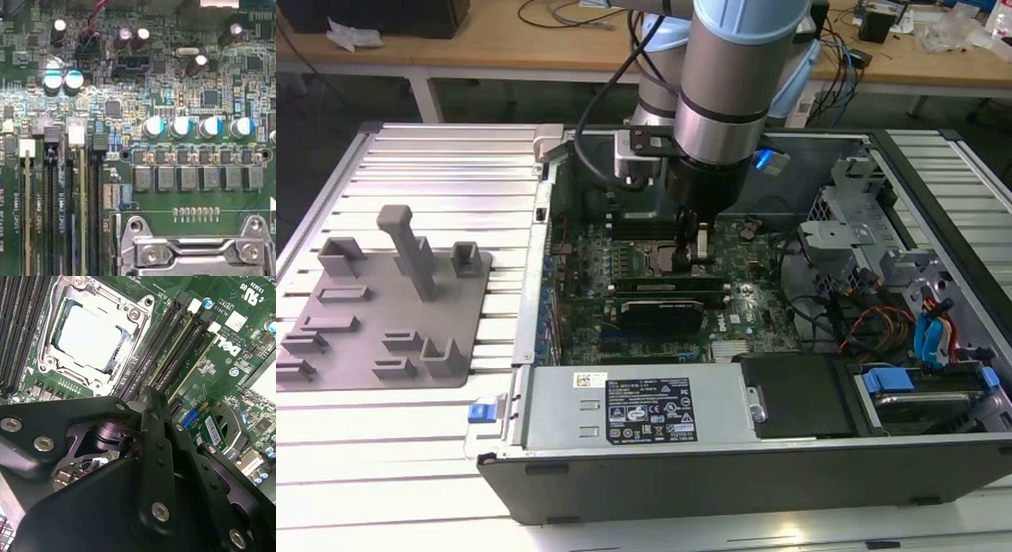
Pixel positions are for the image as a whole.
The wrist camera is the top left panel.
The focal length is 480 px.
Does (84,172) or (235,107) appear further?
(235,107)

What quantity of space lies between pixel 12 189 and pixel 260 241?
0.115 meters

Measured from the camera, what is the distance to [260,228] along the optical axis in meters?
0.228

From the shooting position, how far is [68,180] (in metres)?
0.210

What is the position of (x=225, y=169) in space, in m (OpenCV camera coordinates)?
(0.039, 0.015, 0.224)

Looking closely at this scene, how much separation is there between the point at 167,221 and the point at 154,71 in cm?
6.9

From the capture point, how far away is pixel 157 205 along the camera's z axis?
8.63 inches

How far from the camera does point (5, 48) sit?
0.213 meters

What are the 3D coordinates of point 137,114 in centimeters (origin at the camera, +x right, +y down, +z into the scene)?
(-0.1, -1.0, 22.3)

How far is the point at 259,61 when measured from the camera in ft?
0.784

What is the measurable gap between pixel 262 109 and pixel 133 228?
82 millimetres

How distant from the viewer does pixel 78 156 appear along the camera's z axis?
0.682 ft

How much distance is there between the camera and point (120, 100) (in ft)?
0.729

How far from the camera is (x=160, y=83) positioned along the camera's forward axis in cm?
22.7
